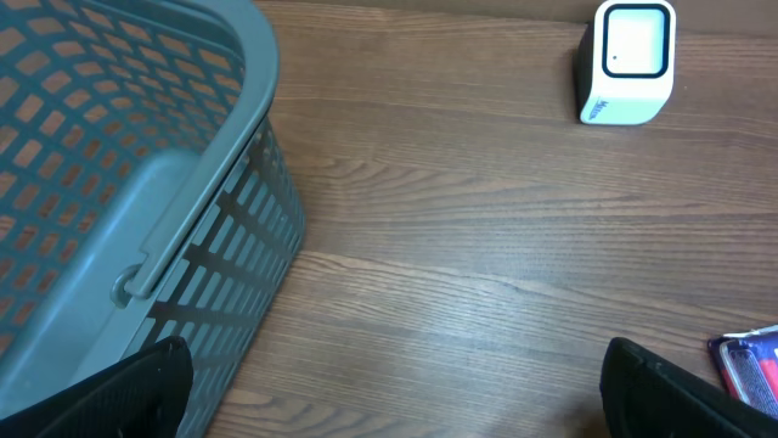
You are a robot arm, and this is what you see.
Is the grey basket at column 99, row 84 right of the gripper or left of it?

Left for the grey basket at column 99, row 84.

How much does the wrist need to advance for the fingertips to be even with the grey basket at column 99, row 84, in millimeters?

330 mm.

